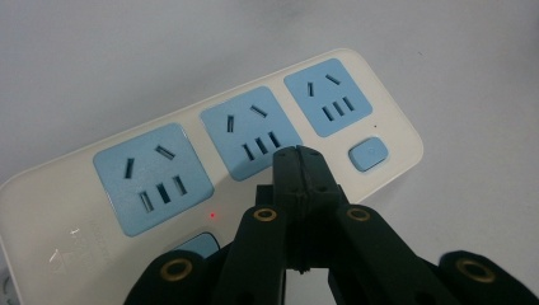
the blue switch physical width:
11 mm
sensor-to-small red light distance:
103 mm
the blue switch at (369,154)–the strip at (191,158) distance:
77 mm
